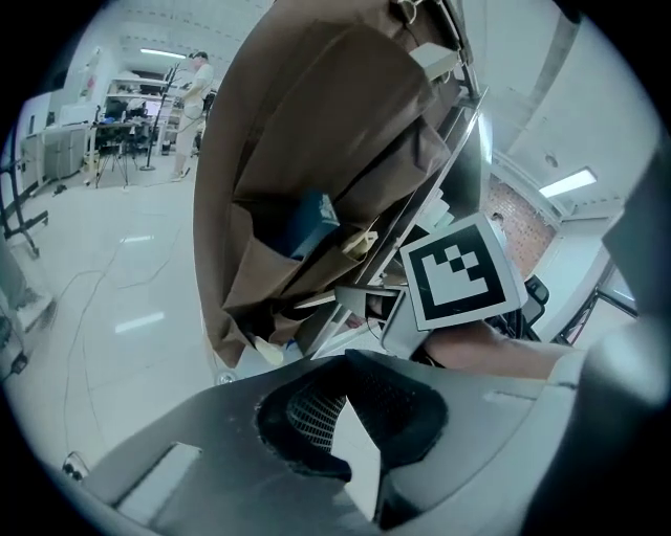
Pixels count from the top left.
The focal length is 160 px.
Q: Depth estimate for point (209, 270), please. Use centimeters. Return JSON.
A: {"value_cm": 17.4}
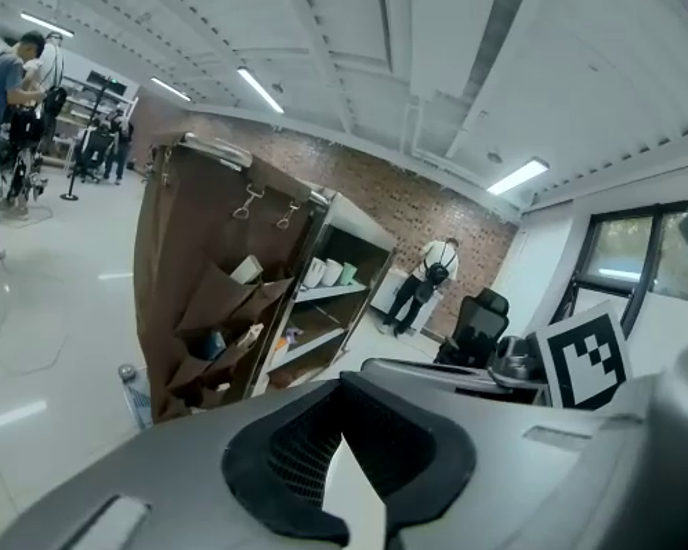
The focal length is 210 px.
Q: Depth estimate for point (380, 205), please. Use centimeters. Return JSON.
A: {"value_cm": 334.5}
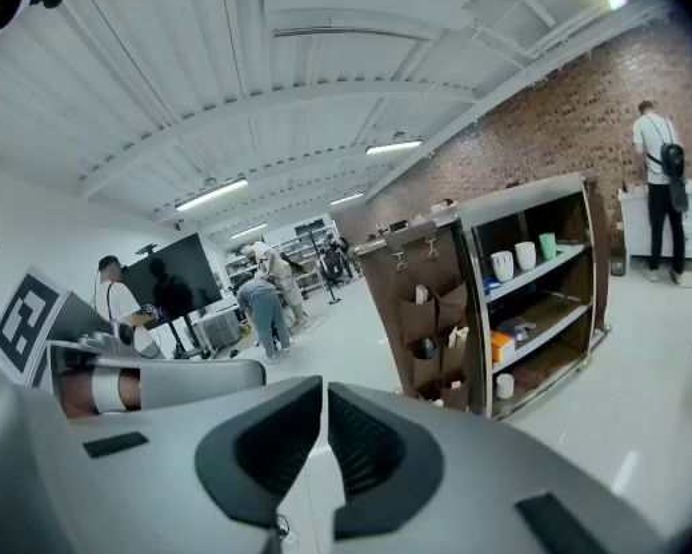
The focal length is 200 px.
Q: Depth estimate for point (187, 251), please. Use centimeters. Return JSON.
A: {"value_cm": 159.4}
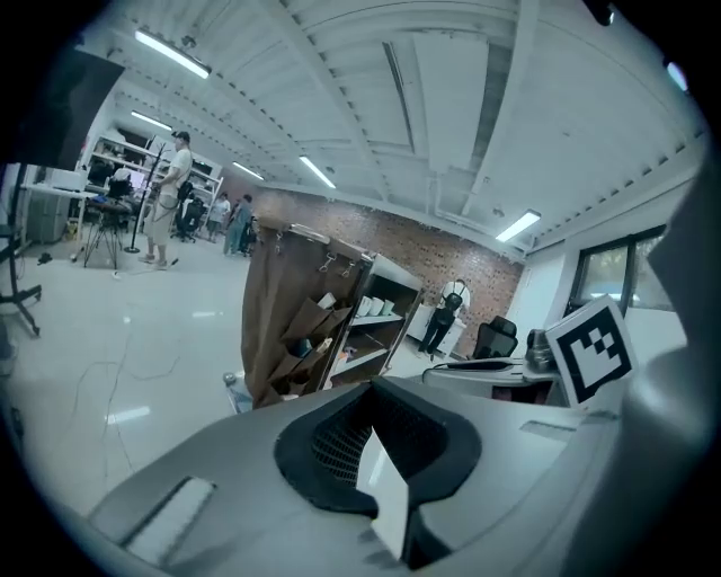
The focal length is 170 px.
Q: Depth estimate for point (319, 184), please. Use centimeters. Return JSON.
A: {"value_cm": 409.4}
